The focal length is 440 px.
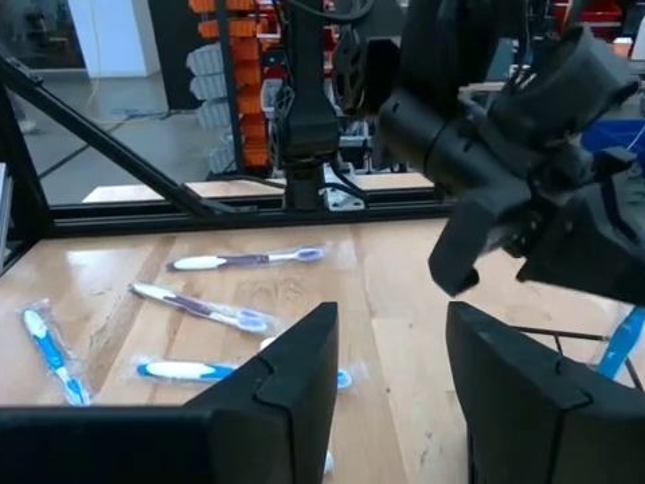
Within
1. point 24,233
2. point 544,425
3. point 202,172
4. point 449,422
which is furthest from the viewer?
point 202,172

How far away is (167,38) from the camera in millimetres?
3704

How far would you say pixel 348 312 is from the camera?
0.437 meters

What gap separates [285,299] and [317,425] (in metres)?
0.388

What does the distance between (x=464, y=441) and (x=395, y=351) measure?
0.101 metres

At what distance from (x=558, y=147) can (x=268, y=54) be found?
240.8 centimetres

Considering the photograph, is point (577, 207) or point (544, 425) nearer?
point (544, 425)

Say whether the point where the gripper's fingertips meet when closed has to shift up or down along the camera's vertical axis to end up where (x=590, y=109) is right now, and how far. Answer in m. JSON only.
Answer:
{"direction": "up", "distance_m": 0.085}

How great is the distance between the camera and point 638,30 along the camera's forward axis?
7.857 feet

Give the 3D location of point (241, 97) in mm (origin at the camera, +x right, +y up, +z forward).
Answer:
(-464, 832, 2526)

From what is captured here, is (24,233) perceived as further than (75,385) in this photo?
Yes

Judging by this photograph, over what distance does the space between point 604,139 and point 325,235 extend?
125.65 inches

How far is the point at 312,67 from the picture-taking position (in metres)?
0.500

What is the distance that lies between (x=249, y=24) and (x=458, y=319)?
2.537m

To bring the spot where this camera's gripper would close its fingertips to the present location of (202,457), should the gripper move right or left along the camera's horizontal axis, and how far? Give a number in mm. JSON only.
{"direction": "left", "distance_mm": 27}

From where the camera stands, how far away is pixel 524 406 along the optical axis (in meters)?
0.065

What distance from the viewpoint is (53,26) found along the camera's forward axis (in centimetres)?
476.7

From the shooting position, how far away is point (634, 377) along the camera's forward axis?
13.38 inches

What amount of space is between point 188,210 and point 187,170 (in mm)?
2555

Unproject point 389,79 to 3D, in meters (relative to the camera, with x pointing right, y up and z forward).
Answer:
(0.046, 0.112, 0.296)

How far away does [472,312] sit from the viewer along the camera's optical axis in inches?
3.73

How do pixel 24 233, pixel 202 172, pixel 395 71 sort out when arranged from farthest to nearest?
1. pixel 202 172
2. pixel 24 233
3. pixel 395 71

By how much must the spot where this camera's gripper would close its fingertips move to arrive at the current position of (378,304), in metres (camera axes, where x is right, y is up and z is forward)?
(0.041, -0.046, 0.338)

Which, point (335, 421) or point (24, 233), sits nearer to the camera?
point (335, 421)

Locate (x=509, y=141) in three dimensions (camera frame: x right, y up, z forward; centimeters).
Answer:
(10.3, 5.5, 23.0)

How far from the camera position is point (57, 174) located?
3.079m

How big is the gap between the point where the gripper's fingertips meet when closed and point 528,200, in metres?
0.136
